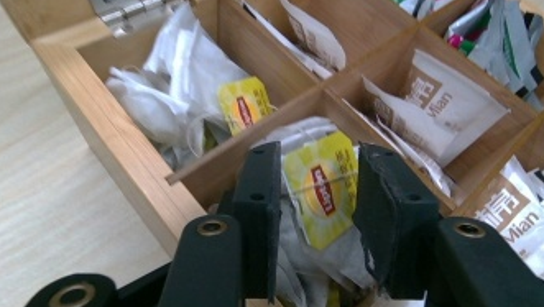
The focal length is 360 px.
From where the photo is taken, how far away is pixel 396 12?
6.96 inches

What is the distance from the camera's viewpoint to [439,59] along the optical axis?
167 mm

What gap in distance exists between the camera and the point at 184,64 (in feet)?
0.47

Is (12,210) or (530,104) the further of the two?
(12,210)

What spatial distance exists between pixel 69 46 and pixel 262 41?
76mm

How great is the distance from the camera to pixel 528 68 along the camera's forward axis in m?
0.15

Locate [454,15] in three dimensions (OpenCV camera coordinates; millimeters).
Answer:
(100, -76, 190)

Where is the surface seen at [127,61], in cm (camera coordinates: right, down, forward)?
(-6.1, -3.9, 15.5)

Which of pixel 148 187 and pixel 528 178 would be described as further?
pixel 528 178

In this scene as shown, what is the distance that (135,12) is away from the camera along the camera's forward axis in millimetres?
154

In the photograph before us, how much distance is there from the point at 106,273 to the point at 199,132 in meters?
0.09

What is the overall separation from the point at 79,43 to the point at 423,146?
0.15 m

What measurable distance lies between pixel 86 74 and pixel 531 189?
0.18 m

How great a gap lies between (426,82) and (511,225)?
0.07m

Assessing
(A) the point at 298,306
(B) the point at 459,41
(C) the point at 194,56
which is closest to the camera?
(A) the point at 298,306

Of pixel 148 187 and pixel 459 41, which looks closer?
pixel 148 187

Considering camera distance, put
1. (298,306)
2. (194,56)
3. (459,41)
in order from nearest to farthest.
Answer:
(298,306), (194,56), (459,41)

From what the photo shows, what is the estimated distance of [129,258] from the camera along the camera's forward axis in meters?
0.17

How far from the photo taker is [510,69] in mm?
157

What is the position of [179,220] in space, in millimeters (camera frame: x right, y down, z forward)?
(-28, 21, 110)

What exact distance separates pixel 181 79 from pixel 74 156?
0.10 meters

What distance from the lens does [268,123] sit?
134mm

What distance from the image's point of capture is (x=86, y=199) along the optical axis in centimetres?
18.6
